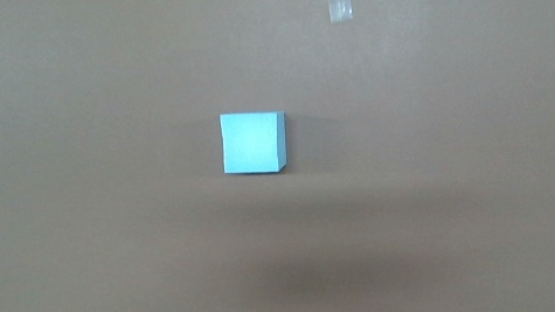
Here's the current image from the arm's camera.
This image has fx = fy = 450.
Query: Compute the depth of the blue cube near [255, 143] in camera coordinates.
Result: 48.2 centimetres
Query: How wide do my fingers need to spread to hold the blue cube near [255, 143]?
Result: 6.8 centimetres
